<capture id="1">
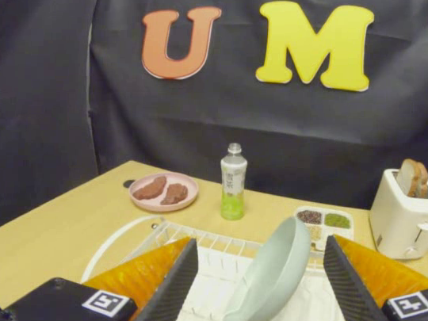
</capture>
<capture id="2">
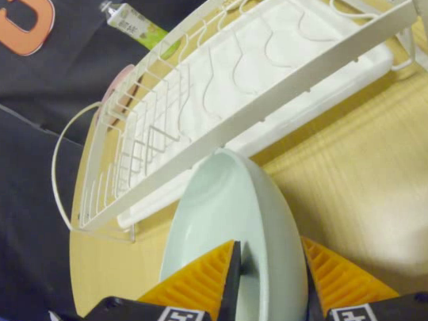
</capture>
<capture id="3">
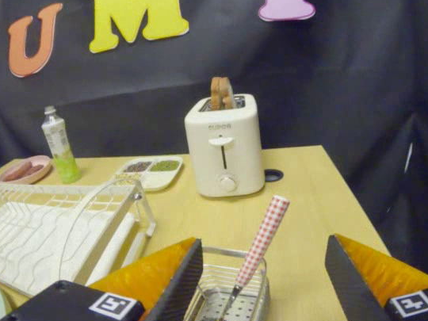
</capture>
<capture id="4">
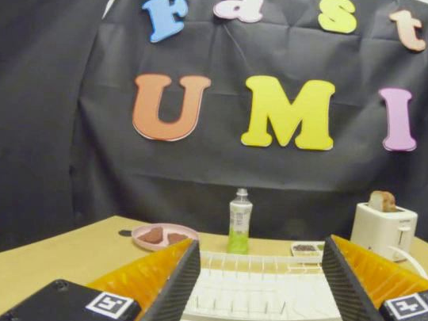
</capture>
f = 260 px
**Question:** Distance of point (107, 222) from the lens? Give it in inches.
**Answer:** 33.2

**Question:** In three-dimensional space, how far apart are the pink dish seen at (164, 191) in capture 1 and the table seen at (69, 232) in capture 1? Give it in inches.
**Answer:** 12.1

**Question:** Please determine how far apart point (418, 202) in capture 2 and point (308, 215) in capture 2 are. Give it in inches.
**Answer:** 3.0

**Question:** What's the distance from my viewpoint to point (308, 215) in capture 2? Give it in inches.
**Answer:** 6.4

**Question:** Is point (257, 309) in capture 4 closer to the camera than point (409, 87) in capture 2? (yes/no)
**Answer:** no

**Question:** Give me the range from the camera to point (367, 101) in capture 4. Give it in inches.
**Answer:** 31.3

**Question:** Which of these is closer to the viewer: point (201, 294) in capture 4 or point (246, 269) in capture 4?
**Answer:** point (201, 294) in capture 4

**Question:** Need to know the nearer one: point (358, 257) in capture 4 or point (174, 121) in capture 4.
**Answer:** point (358, 257) in capture 4

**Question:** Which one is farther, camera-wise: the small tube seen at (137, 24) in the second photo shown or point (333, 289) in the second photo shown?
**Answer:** small tube seen at (137, 24) in the second photo shown

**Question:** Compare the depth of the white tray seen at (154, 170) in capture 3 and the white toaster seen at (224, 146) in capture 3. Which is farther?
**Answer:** white tray

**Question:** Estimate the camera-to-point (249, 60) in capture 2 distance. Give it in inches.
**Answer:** 10.8

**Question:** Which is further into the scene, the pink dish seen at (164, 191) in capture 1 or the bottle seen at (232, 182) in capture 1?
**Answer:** pink dish

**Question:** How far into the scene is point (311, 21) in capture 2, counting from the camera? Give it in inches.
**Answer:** 8.8

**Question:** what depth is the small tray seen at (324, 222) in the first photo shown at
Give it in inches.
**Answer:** 22.4

